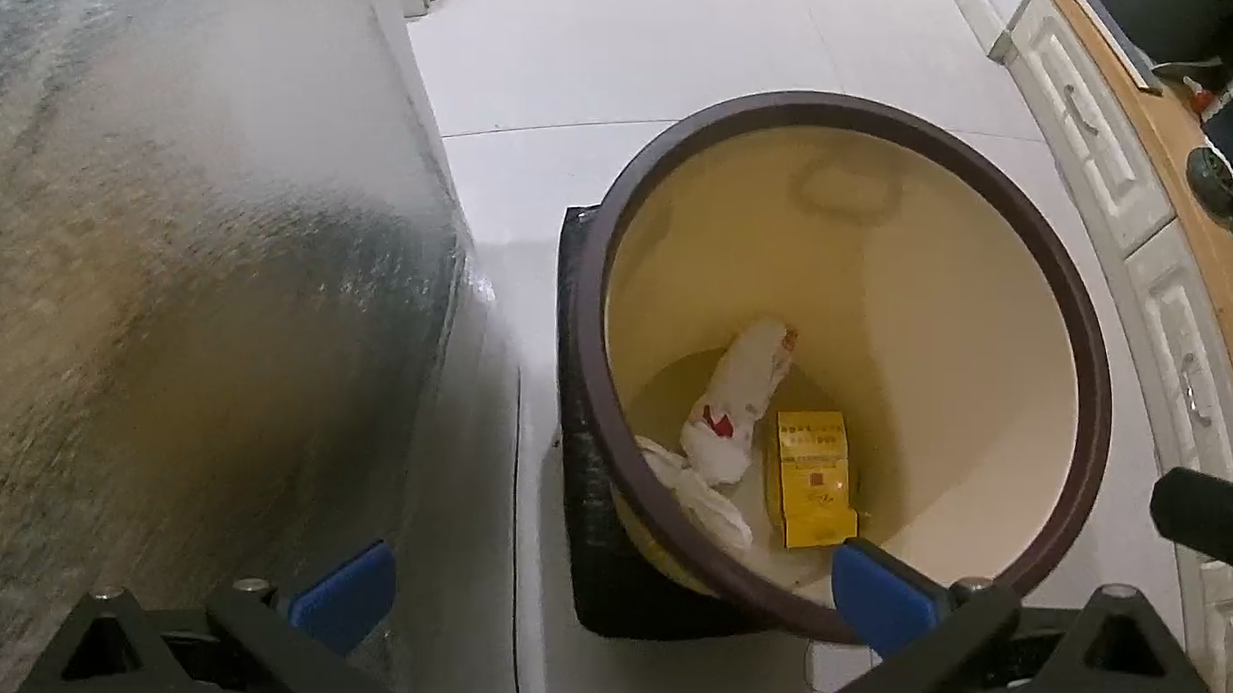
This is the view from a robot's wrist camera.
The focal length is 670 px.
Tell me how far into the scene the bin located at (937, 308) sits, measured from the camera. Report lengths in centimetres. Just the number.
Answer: 36.7
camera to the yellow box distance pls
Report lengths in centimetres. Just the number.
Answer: 46.9
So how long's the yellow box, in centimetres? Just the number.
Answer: 10.0
